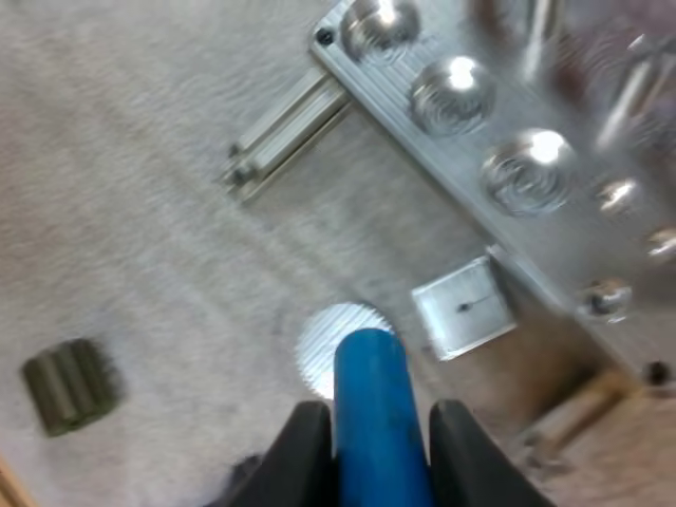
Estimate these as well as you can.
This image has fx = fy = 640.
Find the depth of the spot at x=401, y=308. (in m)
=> 0.354 metres
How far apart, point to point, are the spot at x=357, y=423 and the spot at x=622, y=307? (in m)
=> 0.206 metres
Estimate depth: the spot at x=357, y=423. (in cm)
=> 11.0 centimetres
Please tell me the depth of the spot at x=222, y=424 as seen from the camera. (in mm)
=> 362 millimetres
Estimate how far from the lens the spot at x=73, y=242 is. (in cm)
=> 39.8 centimetres
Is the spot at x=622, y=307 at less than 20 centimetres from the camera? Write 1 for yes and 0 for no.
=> 0
